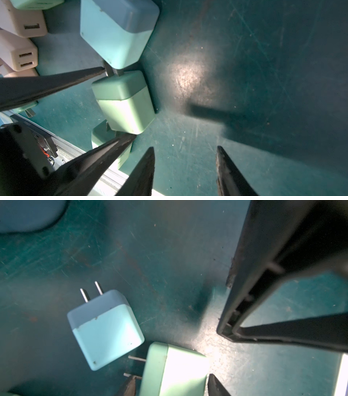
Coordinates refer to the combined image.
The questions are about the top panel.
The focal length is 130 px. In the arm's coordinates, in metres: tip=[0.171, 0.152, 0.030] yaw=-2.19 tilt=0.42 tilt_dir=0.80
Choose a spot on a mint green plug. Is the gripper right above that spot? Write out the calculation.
Mint green plug: pixel (124, 102)
Going straight down, the gripper lands at: (199, 133)
Error right in the image: about -0.052 m
Error up in the image: about 0.032 m
Image right, in the arm's axes = (cos(yaw), sin(yaw)) = (cos(-2.19), sin(-2.19)) = (-0.580, -0.814)
Image up, in the arm's axes = (-sin(yaw), cos(yaw)) = (0.814, -0.580)
Move = error right * image right + error up * image up = -0.052 * (-0.580, -0.814) + 0.032 * (0.814, -0.580) = (0.056, 0.024) m
Goal = tip + move = (0.171, 0.152) + (0.056, 0.024) = (0.227, 0.176) m
Distance to move = sqrt(0.056^2 + 0.024^2) = 0.061 m
Lined up (within 0.02 m)? 0.061 >= 0.02, so no
